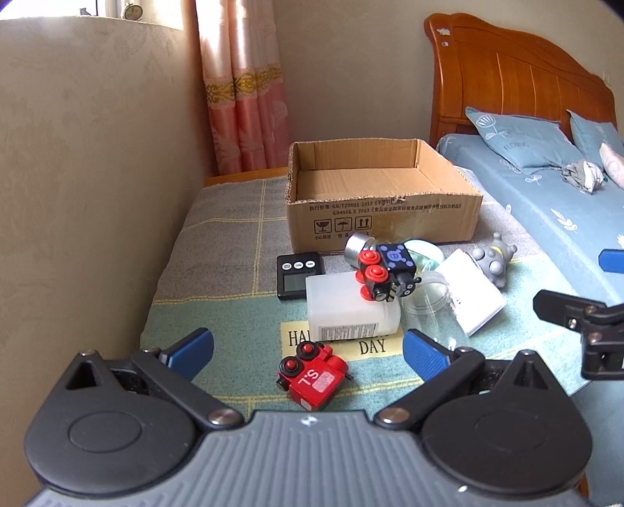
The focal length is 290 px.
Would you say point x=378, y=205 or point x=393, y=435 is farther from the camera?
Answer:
Point x=378, y=205.
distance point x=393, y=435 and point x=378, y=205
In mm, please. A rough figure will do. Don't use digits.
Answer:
Three hundred two millimetres.
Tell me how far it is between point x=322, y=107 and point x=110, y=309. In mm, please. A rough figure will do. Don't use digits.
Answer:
One thousand two hundred eighty-three millimetres.
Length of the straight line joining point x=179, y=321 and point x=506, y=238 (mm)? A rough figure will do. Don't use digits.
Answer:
Four hundred seventy-three millimetres.
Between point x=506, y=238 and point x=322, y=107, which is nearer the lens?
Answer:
Point x=506, y=238.
